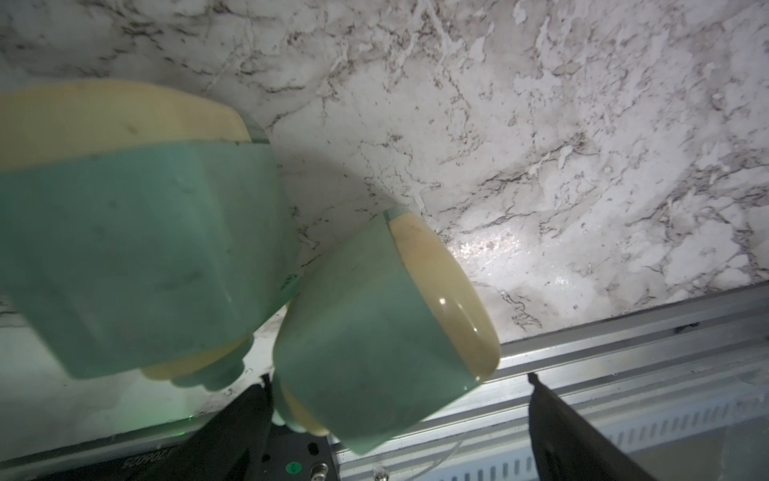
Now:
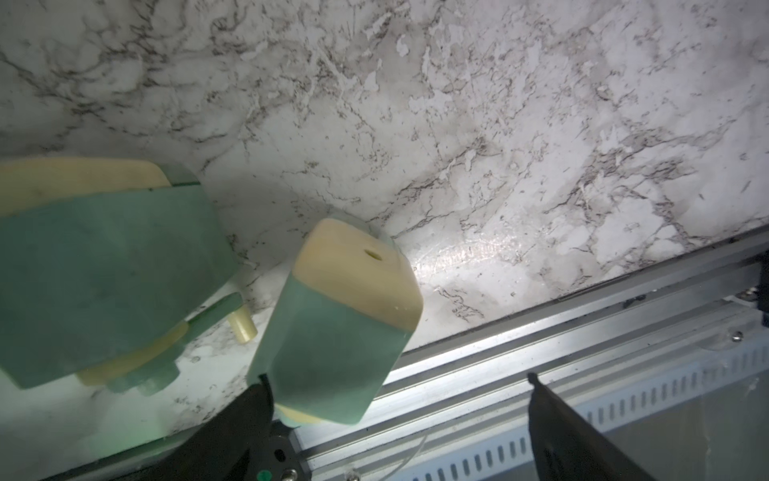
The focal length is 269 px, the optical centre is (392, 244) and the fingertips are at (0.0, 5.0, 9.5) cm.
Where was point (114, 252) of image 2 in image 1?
[208, 219]
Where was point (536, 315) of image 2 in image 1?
[591, 331]
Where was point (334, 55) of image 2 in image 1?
[442, 9]
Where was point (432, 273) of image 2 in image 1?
[499, 276]
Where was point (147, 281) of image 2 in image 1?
[240, 260]
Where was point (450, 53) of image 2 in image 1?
[570, 28]
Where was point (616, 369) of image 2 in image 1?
[657, 393]
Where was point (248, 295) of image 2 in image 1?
[302, 277]
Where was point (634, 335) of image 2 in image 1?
[680, 361]
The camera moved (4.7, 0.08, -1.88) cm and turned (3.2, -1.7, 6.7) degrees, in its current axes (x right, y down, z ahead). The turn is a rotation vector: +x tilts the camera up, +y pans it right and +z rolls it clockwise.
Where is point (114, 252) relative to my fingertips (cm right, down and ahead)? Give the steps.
Same point in image 1: (208, 219)
Lens distortion: small
Without the rotation = (208, 219) rotated by (-3.2, 1.7, -6.7) degrees = (219, 255)
Shift in x = 219 − 114 = 105 px
Pixels from centre = 219 − 392 = -173 px
Depth = (focal length × move right − pixels from centre × move ahead) / shift = (269 × 4.7 − (-173) × (-1.88)) / 105 = (1264.3 − 325.24) / 105 = 939.06 / 105 = 8.9 cm
Right of the camera = (x − centre x) × depth / focal length = (114 − 392) × 8.9 / 269 = -9.2 cm
Down from the camera = (y − centre y) × depth / focal length = (252 − 244) × 8.9 / 269 = 0.3 cm
From the fingertips = (right, down, depth) − fingertips = (-9.2, 0.3, 8.9) − (0.0, 5.0, 9.5) = (-9.2, -4.7, -0.6) cm
Would closing now pinch that exact spot? no
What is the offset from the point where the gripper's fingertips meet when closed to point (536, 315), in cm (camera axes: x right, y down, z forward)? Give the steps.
Same point in image 1: (591, 331)
Lens distortion: small
Without the rotation = (591, 331) rotated by (-3.2, 1.7, -6.7) degrees = (617, 325)
Shift in x = 617 − 536 = 81 px
Pixels from centre = 617 − 392 = 225 px
Depth = (focal length × move right − pixels from centre × move ahead) / shift = (269 × 4.7 − 225 × (-1.88)) / 81 = (1264.3 − (-423)) / 81 = 1687.3 / 81 = 20.8 cm
Right of the camera ≈ 11.1 cm
Down from the camera ≈ 5.1 cm
From the fingertips = (right, down, depth) − fingertips = (11.1, 5.1, 20.8) − (0.0, 5.0, 9.5) = (11.1, 0.1, 11.3) cm
Would closing now pinch that exact spot? no
